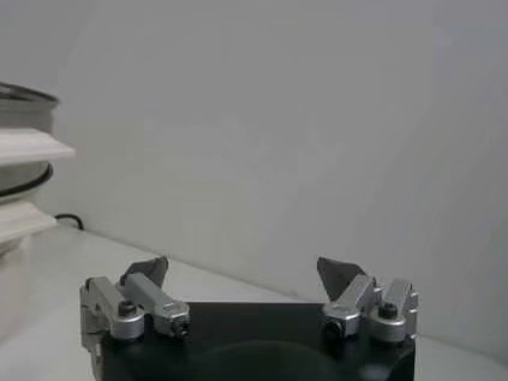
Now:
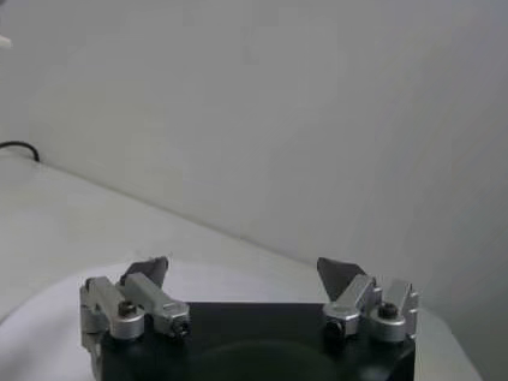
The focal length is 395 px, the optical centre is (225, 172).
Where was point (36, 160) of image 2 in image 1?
[80, 228]
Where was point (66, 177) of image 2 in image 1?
[110, 244]
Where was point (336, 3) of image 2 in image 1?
[364, 62]
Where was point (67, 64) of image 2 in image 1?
[105, 135]
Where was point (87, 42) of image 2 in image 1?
[123, 114]
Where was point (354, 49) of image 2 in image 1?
[387, 105]
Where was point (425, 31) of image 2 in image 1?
[456, 83]
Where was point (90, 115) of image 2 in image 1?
[130, 183]
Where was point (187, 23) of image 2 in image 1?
[219, 90]
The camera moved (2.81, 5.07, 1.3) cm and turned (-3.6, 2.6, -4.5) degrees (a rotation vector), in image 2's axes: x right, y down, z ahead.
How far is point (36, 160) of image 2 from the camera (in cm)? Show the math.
Match in image 1: (80, 228)
Lens distortion: small
Without the rotation = (80, 228) rotated by (3.6, -2.6, 4.5) degrees = (57, 191)
Shift in y = 191 - 160 = 31 px
Pixels from centre = 191 - 172 = 19 px
Depth = (focal length × move down - pixels from centre × move ahead) / shift = (395 × 5.07 - 19 × 1.3) / 31 = (2002.65 - 24.7) / 31 = 1977.95 / 31 = 63.8 cm
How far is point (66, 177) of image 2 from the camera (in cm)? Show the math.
Match in image 1: (110, 244)
Lens distortion: small
Without the rotation = (110, 244) rotated by (3.6, -2.6, 4.5) degrees = (87, 210)
Shift in y = 210 - 177 = 33 px
Pixels from centre = 210 - 172 = 38 px
Depth = (focal length × move down - pixels from centre × move ahead) / shift = (395 × 5.07 - 38 × 1.3) / 33 = (2002.65 - 49.4) / 33 = 1953.25 / 33 = 59.2 cm
